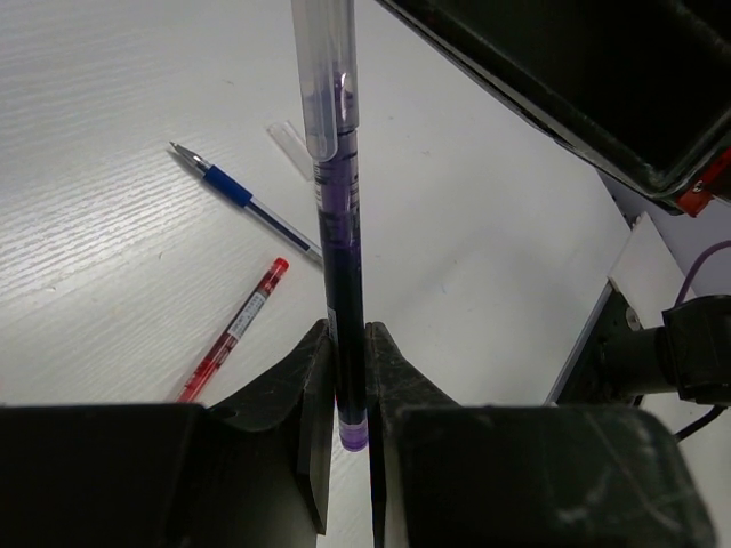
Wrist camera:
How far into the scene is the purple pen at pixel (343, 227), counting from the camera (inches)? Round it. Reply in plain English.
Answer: The distance from the camera to the purple pen at pixel (343, 227) is 4 in.
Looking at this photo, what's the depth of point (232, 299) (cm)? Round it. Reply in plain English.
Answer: Seen from the camera, point (232, 299) lies at a depth of 26 cm.
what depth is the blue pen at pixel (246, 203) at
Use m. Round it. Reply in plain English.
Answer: The distance between the lens and the blue pen at pixel (246, 203) is 0.27 m.
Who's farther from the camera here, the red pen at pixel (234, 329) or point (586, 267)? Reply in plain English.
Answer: Of the red pen at pixel (234, 329) and point (586, 267), the one farther from the camera is point (586, 267).
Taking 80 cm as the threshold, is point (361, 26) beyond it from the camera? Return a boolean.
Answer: false
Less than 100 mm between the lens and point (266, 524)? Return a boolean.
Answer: true
